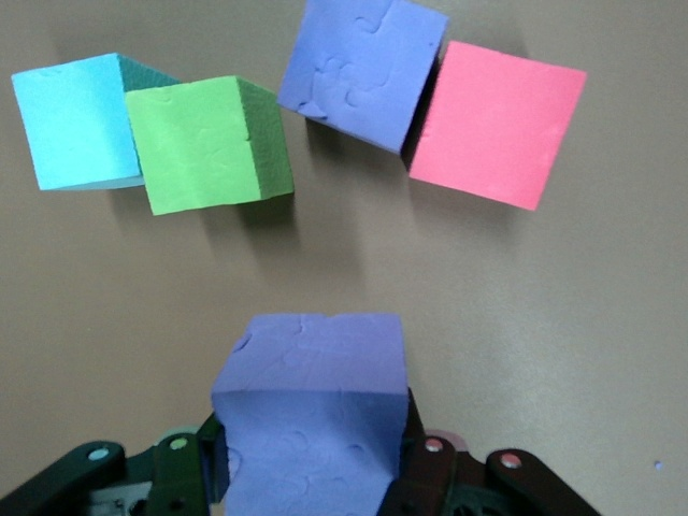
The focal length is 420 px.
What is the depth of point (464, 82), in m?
0.180
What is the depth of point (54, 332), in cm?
31.0
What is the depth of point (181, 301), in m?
0.289
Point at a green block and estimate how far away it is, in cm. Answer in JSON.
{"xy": [209, 137], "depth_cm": 20.0}
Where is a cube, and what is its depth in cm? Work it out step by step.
Position in the image: (363, 54)
Opposite edges: (297, 37), (423, 85)
Apparent size = √((423 - 297)² + (85 - 37)²) = 135 px
Real size ≈ 6.0 cm
Distance = focal length × real size / apparent size = 420 × 6.0 / 135 = 18.7 cm
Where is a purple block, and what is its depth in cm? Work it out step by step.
Position in the image: (312, 386)
Opposite edges: (217, 414), (406, 414)
Apparent size = 406 - 217 = 189 px
Real size ≈ 5.6 cm
Distance = focal length × real size / apparent size = 420 × 5.6 / 189 = 12.4 cm
